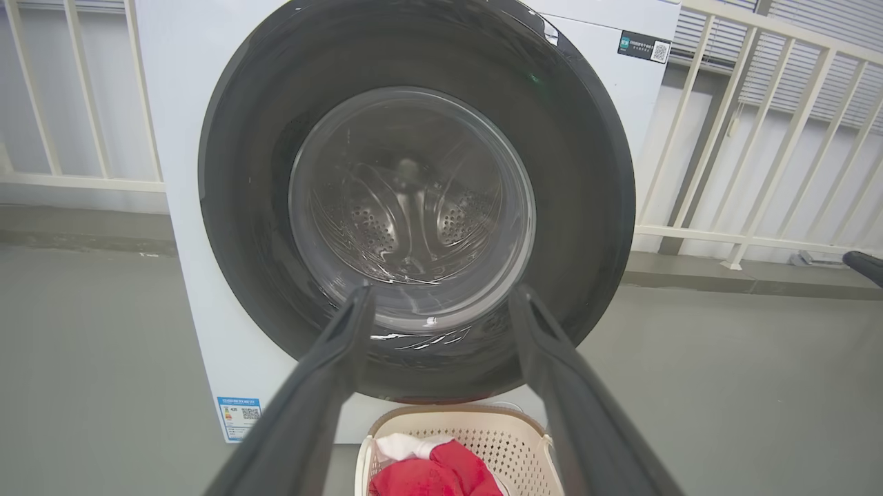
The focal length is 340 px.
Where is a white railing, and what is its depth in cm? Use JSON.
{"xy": [746, 238], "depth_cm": 149.2}
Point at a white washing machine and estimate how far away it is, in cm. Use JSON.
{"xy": [400, 136], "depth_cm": 42.3}
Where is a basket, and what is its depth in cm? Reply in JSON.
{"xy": [501, 435], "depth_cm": 56.3}
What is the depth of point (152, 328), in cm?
83.1
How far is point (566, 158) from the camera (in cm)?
38.5
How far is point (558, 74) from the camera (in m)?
0.343
